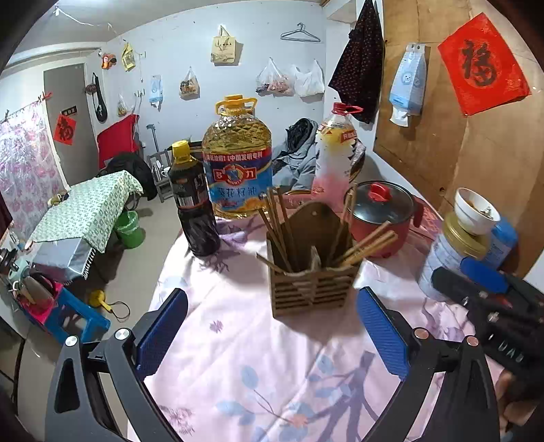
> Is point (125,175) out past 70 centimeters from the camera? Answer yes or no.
Yes.
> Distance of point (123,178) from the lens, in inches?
56.5 inches.
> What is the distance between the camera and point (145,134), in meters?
2.189 meters.
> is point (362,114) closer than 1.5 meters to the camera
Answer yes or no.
Yes.
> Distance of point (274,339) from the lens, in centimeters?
32.7 centimeters.
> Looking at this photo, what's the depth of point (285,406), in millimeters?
228 millimeters.
